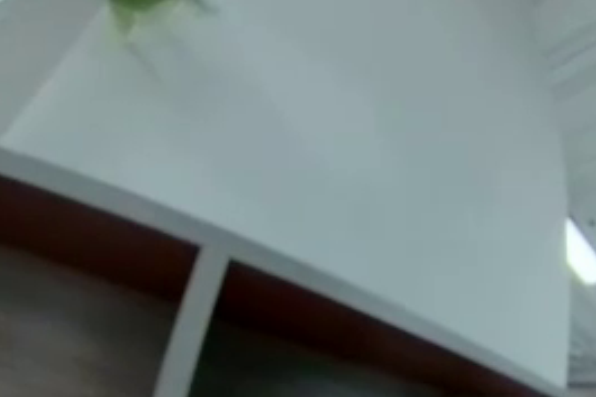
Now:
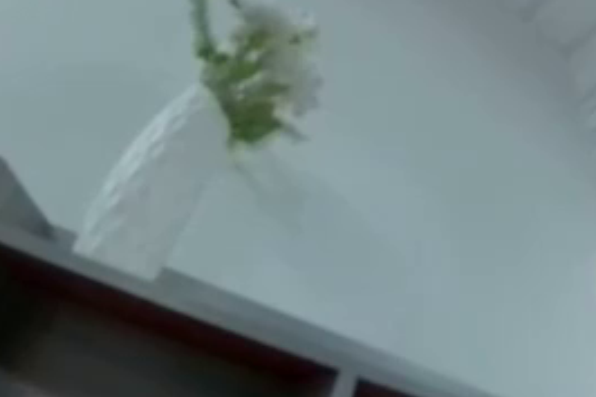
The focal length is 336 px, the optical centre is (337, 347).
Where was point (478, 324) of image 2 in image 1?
[427, 249]
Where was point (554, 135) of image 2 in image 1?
[515, 72]
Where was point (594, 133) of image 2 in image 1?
[555, 89]
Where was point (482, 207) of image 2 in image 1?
[434, 124]
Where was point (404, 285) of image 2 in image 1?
[337, 195]
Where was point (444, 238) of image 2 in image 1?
[388, 149]
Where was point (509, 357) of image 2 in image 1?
[464, 291]
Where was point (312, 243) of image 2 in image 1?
[219, 137]
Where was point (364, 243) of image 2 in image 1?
[286, 142]
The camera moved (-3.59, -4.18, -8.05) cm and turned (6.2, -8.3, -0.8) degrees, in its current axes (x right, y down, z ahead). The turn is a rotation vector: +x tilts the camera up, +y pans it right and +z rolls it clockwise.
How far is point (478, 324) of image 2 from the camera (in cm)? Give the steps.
Match in image 1: (427, 249)
Lens distortion: too large to triangulate
Depth by eye ≈ 46.7 cm
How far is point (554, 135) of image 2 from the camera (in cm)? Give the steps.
Match in image 1: (515, 72)
Lens distortion: too large to triangulate
Depth by eye ≈ 71.0 cm
